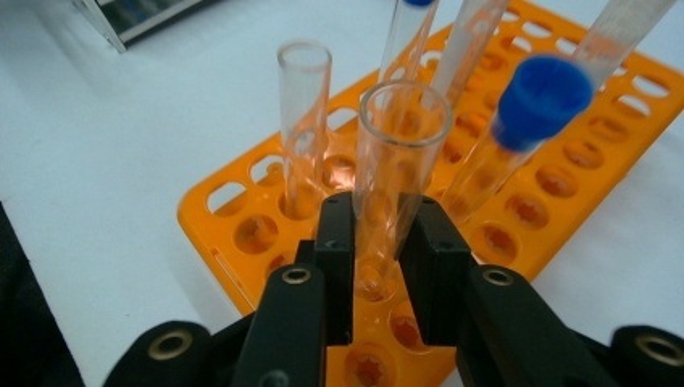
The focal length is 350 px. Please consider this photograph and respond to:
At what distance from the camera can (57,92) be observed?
26.0cm

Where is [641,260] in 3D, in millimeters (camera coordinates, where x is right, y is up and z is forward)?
(156, -34, 181)

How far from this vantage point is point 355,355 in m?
0.12

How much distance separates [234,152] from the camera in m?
0.23

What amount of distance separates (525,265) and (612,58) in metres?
0.08

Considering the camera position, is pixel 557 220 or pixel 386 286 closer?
pixel 386 286

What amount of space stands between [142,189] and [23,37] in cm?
21.3

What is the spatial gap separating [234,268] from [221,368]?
7.5cm

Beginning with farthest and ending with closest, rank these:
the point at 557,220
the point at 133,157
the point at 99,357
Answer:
the point at 133,157
the point at 99,357
the point at 557,220

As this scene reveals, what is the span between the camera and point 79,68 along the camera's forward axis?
0.27 metres

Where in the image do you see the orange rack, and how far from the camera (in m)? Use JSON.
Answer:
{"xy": [241, 200], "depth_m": 0.153}

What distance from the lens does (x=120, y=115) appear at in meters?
0.25

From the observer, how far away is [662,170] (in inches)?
8.24

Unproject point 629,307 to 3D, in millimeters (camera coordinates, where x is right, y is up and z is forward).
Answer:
(140, -55, 169)

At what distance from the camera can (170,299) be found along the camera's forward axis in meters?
0.18

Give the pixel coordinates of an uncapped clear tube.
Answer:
(399, 137)

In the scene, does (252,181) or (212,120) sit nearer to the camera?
(252,181)

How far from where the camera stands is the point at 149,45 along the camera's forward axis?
0.29 meters

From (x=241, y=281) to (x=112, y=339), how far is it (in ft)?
0.30
